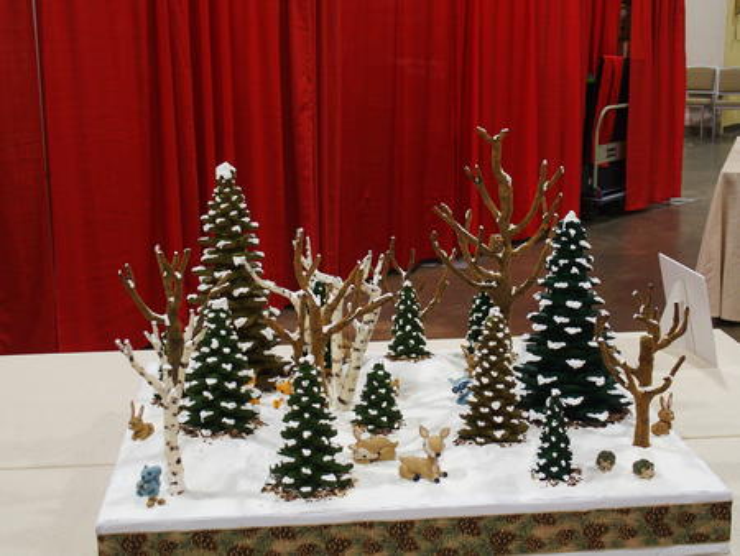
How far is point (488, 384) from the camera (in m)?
1.723
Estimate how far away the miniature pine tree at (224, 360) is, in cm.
182.8
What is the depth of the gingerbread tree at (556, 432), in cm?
162.5
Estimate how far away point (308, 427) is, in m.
1.528
